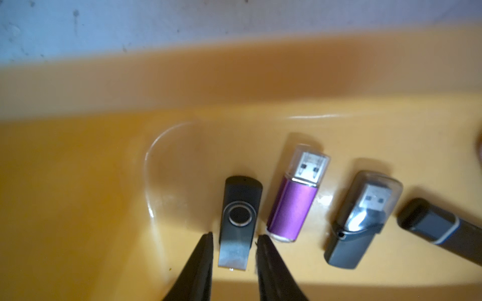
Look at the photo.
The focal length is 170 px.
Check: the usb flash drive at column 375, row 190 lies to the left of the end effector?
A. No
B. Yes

A

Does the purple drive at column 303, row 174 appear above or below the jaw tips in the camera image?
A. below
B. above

B

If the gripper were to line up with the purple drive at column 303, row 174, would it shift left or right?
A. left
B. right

B

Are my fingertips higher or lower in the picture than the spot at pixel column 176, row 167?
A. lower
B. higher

A

